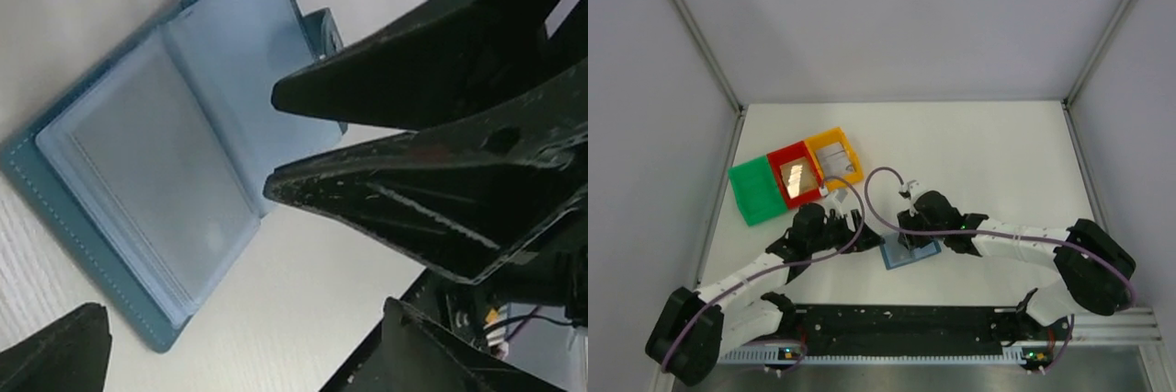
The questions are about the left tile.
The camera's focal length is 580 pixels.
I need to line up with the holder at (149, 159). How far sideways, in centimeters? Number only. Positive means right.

-3.5

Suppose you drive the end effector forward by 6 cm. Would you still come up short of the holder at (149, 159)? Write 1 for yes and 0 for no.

1

